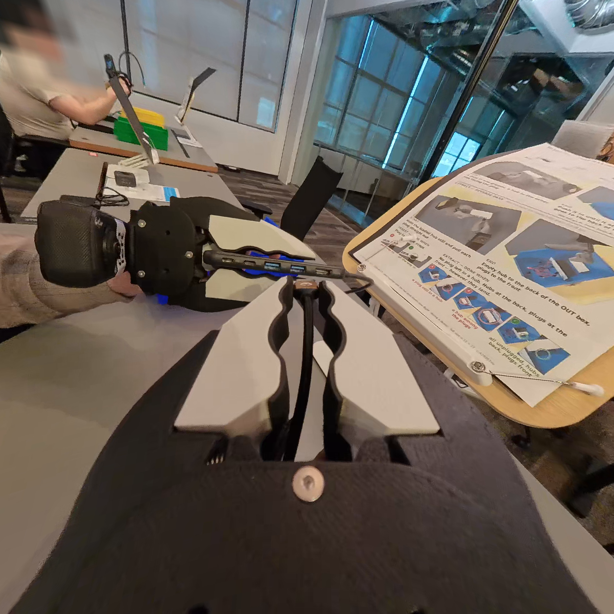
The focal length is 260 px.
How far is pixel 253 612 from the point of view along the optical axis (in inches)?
1.43

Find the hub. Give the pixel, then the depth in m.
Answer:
[275,264], 0.213 m

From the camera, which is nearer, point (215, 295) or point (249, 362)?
point (249, 362)

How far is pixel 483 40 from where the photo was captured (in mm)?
3786

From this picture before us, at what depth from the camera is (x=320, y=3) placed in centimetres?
379.5

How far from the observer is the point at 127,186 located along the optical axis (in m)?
1.14

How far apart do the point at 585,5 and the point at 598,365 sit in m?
3.74

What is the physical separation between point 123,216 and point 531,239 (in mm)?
1130

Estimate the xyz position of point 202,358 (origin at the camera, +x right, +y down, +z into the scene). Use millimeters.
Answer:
(-33, 17, 82)

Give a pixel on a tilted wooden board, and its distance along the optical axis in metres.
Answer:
(544, 411), 0.237 metres

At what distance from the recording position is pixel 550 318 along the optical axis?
263 mm

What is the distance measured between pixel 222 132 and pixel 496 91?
4.18m

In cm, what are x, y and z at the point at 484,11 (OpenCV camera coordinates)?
(223.8, -372.2, 323.9)

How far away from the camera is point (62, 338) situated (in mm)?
352

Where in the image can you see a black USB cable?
[307, 349]

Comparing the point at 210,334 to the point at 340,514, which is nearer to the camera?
the point at 340,514

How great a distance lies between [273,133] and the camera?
15.877 feet

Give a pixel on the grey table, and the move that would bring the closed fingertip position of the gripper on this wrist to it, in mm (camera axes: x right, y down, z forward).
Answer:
[82, 365], offset (-288, 90, 178)

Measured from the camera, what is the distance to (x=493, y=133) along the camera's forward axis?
4223mm

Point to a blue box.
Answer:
(259, 255)

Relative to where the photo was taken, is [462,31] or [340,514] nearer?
[340,514]

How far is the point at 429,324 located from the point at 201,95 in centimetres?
539.0
